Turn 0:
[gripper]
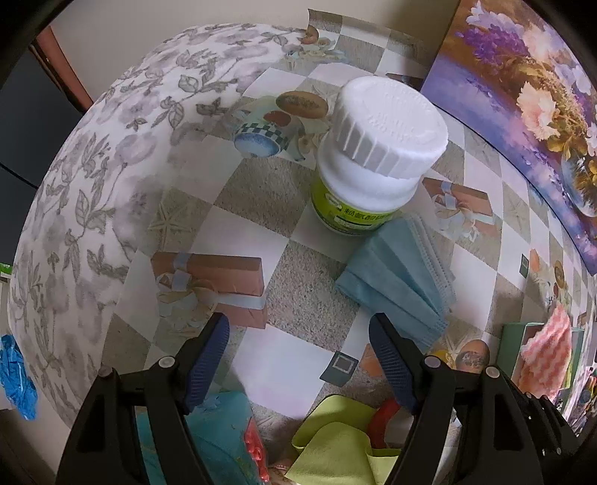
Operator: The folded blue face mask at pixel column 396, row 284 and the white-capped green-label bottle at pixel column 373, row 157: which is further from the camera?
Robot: The folded blue face mask.
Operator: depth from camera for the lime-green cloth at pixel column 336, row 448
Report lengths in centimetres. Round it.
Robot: 12cm.
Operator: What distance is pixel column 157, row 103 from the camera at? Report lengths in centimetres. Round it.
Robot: 20cm.
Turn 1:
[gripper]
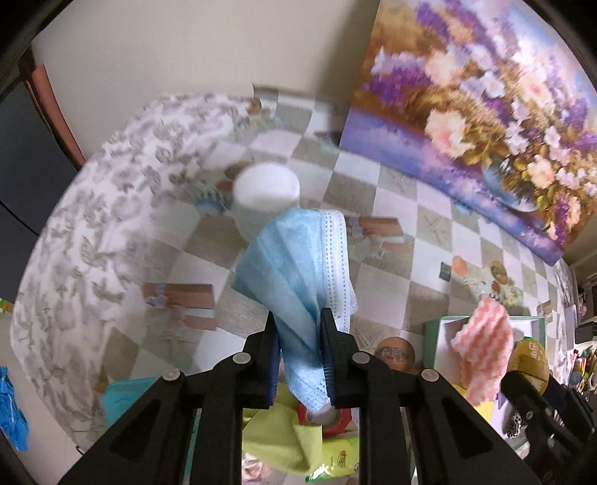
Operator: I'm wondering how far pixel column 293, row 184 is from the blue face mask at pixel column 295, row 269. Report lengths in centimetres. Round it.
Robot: 9cm.
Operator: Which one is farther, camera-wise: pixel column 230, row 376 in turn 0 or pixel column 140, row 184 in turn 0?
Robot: Pixel column 140, row 184 in turn 0.
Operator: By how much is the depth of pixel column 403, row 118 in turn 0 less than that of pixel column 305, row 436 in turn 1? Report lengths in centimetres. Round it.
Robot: 7cm.
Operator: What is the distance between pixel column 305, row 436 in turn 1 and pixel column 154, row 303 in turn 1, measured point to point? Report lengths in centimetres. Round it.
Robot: 21cm.
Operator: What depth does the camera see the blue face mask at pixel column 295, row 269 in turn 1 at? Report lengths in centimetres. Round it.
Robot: 10cm.
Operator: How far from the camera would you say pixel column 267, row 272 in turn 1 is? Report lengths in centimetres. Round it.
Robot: 10cm.
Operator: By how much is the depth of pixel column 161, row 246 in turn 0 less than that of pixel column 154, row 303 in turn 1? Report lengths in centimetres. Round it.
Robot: 6cm.
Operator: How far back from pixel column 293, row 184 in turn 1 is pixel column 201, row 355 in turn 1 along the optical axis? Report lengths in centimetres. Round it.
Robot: 4cm.
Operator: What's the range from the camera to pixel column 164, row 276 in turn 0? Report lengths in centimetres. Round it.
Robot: 16cm.
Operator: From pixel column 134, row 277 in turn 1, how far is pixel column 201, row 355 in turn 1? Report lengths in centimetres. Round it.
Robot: 13cm.
